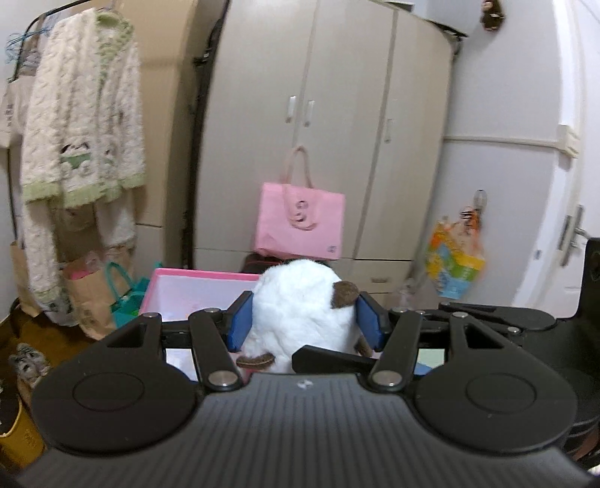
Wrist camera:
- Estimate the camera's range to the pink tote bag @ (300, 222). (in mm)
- 1031mm
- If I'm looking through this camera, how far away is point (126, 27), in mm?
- 646mm
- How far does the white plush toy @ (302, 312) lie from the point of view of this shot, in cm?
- 13cm
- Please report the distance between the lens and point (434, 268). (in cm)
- 104cm
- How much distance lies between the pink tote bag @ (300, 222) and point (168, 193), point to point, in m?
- 0.61m
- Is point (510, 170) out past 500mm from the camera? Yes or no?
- Yes
